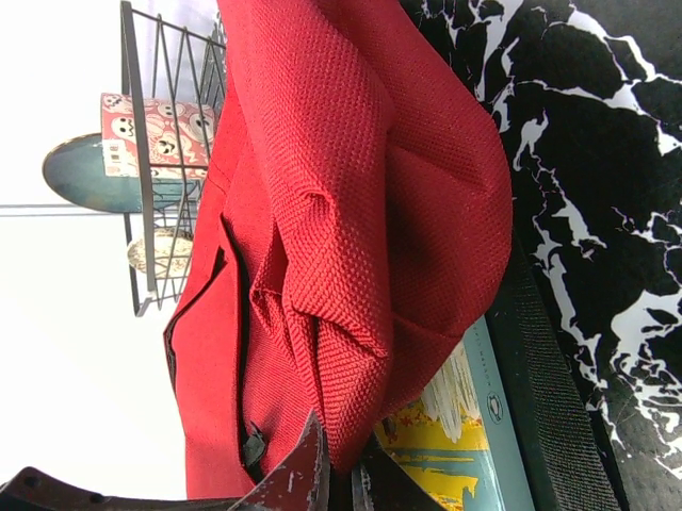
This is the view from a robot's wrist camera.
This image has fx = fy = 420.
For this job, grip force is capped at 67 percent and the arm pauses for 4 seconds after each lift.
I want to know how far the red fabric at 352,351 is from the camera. 84mm
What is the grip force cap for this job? 67 percent
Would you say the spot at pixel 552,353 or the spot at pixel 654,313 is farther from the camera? the spot at pixel 552,353
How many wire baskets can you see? One wire basket
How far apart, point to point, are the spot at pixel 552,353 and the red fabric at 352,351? 82mm
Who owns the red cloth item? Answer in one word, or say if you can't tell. Unknown
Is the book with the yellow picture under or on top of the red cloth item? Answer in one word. Under
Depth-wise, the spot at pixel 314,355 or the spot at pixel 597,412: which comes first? the spot at pixel 314,355
